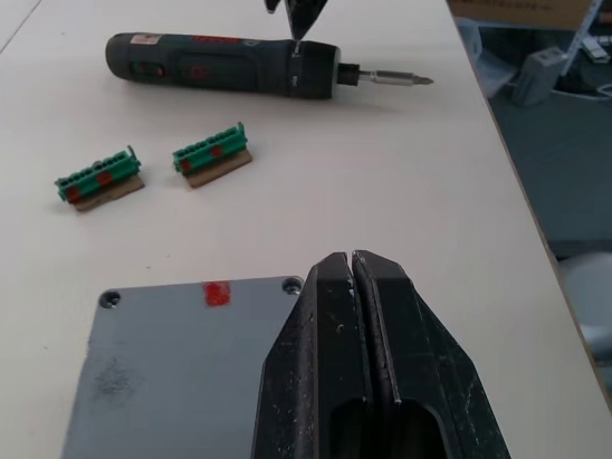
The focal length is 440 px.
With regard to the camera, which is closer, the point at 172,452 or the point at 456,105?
the point at 172,452

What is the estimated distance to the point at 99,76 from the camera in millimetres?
329

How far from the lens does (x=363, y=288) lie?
77 millimetres

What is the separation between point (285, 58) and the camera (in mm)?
284

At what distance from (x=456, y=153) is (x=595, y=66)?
5.002ft

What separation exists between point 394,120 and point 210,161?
0.126 metres

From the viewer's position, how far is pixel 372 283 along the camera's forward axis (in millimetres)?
76

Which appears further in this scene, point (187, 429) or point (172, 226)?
point (172, 226)

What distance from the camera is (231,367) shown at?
140 millimetres

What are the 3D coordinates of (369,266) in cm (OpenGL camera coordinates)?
(1.2, -0.7, -8.2)

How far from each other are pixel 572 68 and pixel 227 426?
166.8cm

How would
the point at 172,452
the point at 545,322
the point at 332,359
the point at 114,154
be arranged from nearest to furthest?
the point at 332,359
the point at 172,452
the point at 545,322
the point at 114,154

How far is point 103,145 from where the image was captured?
11.16 inches

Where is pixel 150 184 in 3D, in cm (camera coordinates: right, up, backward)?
(-9.3, 2.7, -26.3)

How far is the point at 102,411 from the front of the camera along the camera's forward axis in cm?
13.2

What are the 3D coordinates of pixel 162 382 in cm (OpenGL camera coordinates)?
(-4.5, -4.8, -13.7)

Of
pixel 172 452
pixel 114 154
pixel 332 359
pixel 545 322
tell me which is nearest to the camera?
pixel 332 359

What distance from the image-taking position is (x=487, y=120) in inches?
11.72

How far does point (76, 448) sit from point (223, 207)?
0.149 m

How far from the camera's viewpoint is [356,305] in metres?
0.072

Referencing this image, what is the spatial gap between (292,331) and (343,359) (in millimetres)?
10

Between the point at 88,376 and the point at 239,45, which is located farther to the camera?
the point at 239,45

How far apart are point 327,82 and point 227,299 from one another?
0.617ft
